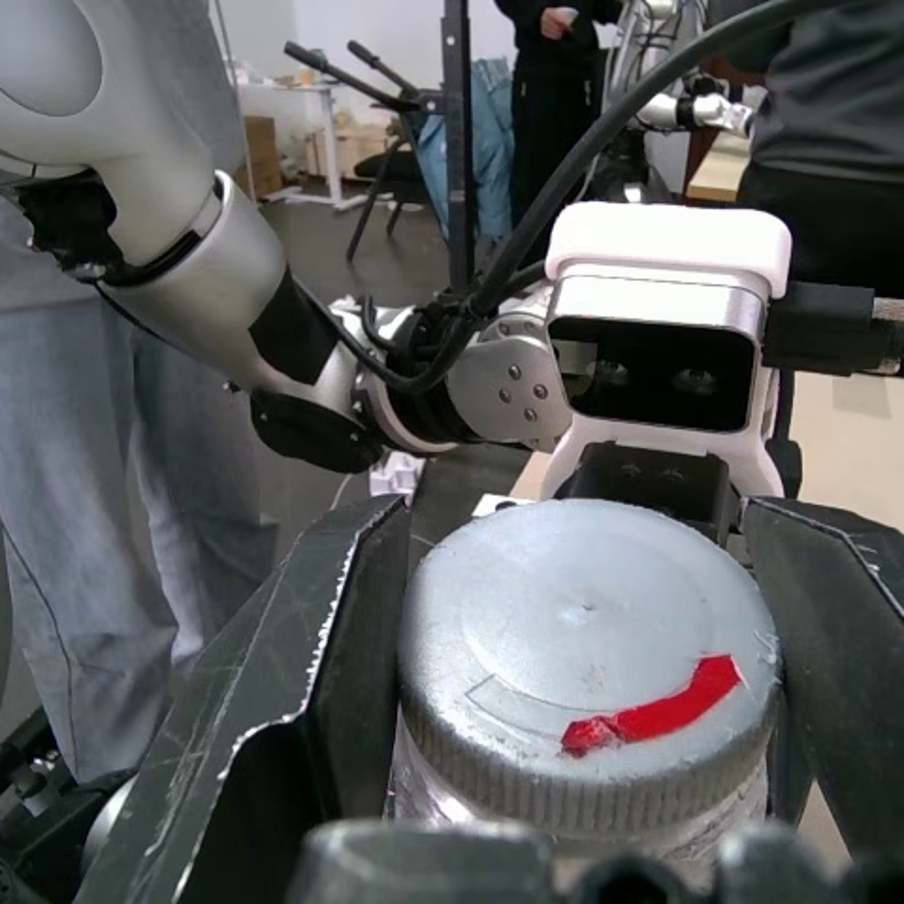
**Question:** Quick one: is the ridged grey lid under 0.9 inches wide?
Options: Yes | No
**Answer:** No

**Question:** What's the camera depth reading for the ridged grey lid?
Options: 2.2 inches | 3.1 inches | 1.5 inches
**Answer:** 3.1 inches

